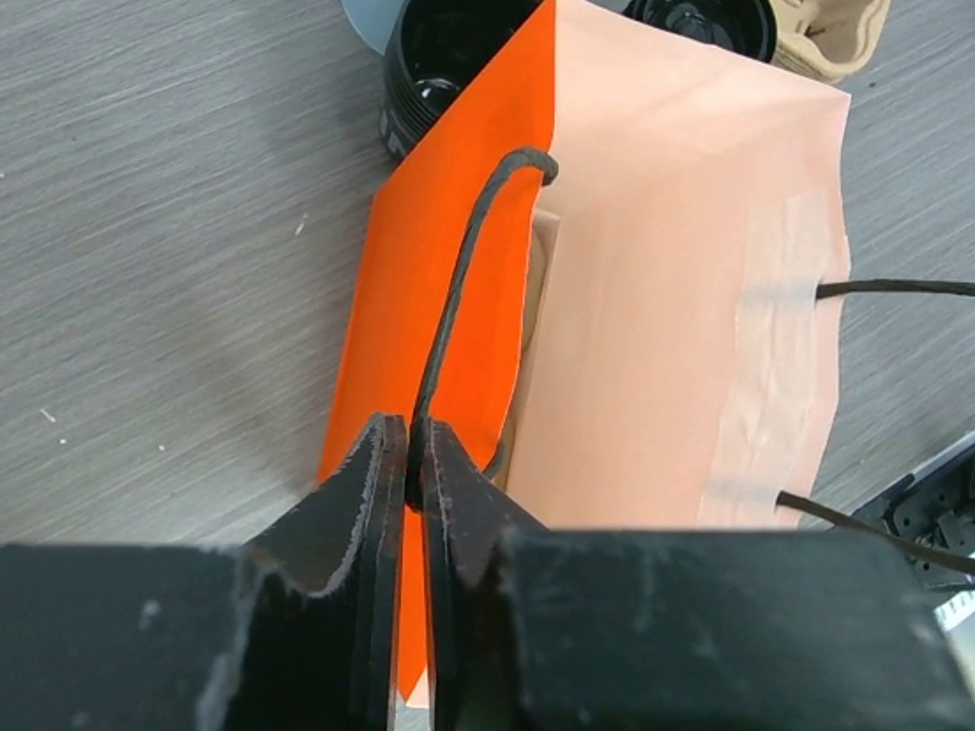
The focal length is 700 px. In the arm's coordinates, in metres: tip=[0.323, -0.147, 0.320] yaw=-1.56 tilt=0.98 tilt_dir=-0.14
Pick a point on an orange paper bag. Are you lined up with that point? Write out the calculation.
Orange paper bag: pixel (712, 316)
Spot straight below the gripper: (307, 410)
Gap right in the picture: about 0.144 m
Gap up in the picture: about 0.039 m
Picture right, in the arm's axes = (cos(yaw), sin(yaw)) = (cos(-1.56), sin(-1.56)) = (0.011, -1.000)
Picture up, in the arm's axes = (-sin(yaw), cos(yaw)) = (1.000, 0.011)
Move = gap right * picture right + gap up * picture up = 0.144 * (0.011, -1.000) + 0.039 * (1.000, 0.011) = (0.041, -0.144) m
Target = tip + move = (0.323, -0.147) + (0.041, -0.144) = (0.364, -0.291) m
Length of the move = sqrt(0.041^2 + (-0.144)^2) = 0.150 m
Lined up (within 0.02 m)? 0.150 >= 0.02, so no
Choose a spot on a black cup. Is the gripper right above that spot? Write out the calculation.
Black cup: pixel (465, 11)
Spot straight below the gripper: (307, 410)
Gap right in the picture: about 0.072 m
Gap up in the picture: about 0.215 m
Picture right, in the arm's axes = (cos(yaw), sin(yaw)) = (cos(-1.56), sin(-1.56)) = (0.011, -1.000)
Picture up, in the arm's axes = (-sin(yaw), cos(yaw)) = (1.000, 0.011)
Move = gap right * picture right + gap up * picture up = 0.072 * (0.011, -1.000) + 0.215 * (1.000, 0.011) = (0.216, -0.070) m
Target = tip + move = (0.323, -0.147) + (0.216, -0.070) = (0.539, -0.217) m
Length of the move = sqrt(0.216^2 + (-0.070)^2) = 0.227 m
Lined up (within 0.02 m)? 0.227 >= 0.02, so no
